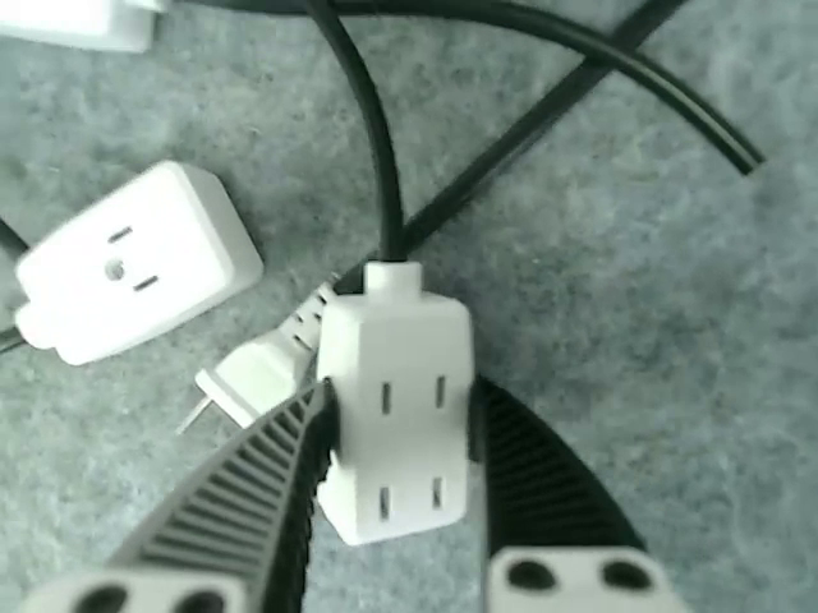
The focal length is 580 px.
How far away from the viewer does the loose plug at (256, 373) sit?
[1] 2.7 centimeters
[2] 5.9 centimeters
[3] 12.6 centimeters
3

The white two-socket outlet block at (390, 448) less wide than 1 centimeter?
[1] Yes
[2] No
2

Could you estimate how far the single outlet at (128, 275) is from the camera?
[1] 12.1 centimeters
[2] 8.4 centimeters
1

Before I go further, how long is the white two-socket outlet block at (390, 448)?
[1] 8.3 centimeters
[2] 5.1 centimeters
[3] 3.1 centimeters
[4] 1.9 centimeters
2

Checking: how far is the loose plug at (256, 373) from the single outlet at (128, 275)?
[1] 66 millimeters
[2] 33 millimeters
2

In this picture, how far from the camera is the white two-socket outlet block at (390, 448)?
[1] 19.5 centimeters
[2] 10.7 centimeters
2

